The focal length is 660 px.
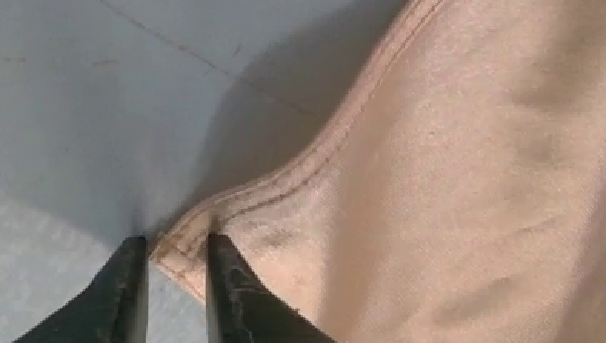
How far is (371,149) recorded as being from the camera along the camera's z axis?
6.04 inches

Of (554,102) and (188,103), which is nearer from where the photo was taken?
(188,103)

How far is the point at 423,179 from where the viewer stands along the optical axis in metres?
0.163

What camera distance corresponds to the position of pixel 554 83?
160mm

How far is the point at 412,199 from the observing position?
165 mm

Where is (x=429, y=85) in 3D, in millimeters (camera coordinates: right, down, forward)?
(26, -19, 150)

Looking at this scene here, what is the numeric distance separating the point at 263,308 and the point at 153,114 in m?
0.051

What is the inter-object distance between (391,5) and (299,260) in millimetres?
63

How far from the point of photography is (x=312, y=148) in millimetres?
148

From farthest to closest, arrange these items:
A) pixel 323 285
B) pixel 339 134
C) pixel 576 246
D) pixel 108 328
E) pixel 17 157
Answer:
pixel 576 246
pixel 323 285
pixel 339 134
pixel 17 157
pixel 108 328

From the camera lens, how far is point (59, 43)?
118mm

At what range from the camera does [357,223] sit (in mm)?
163

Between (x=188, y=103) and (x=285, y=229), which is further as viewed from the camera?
(x=285, y=229)

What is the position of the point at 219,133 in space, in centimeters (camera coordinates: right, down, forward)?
(-1.8, -0.8, 13.9)

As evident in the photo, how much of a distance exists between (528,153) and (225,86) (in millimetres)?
78

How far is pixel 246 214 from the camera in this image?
151mm

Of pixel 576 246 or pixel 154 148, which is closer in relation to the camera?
pixel 154 148

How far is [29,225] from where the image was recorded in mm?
135

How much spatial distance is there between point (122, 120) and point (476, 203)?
9.1cm

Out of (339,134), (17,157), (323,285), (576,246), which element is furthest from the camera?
(576,246)

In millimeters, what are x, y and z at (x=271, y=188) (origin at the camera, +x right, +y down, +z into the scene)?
(-8, 4, 150)
